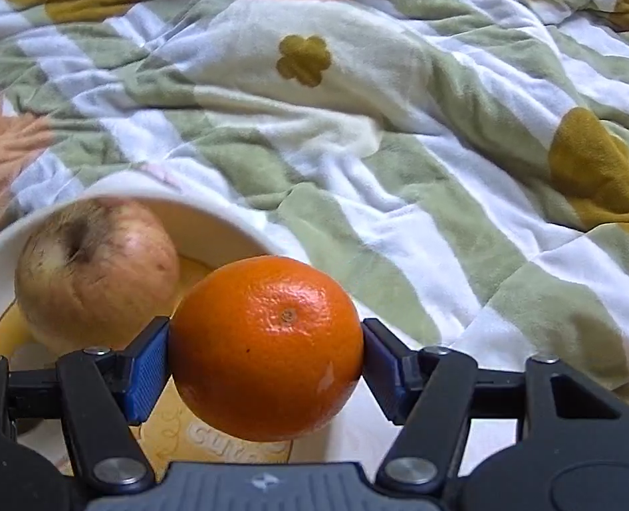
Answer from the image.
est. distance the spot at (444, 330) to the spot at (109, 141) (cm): 40.2
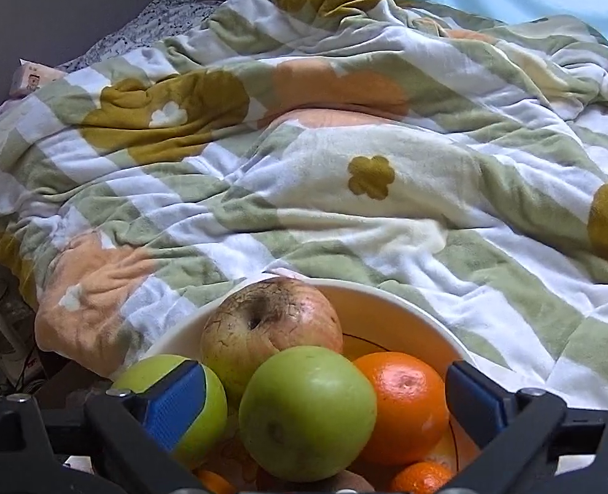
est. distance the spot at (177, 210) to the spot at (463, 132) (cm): 45.1
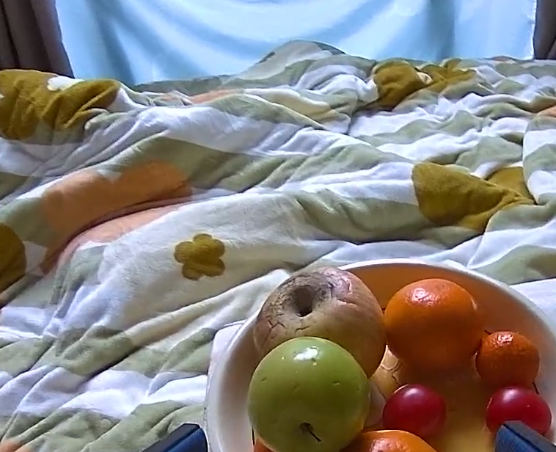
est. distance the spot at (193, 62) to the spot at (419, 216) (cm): 97.3
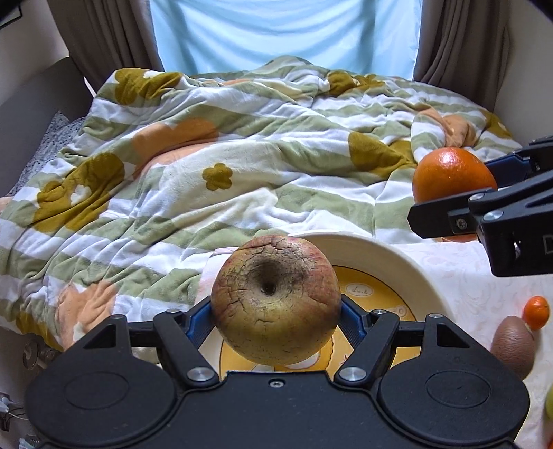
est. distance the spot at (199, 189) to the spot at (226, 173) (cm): 6.6
